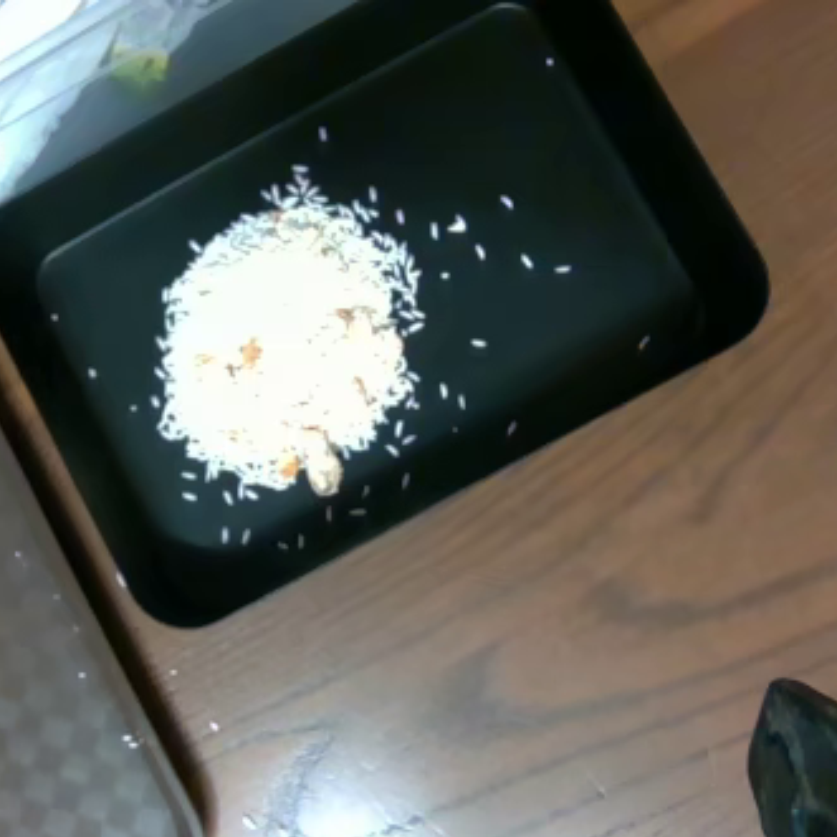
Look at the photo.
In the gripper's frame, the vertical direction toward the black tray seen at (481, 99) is up.
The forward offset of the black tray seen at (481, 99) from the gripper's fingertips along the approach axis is 31.1 cm.
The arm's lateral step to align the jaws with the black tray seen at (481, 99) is 6.0 cm right.
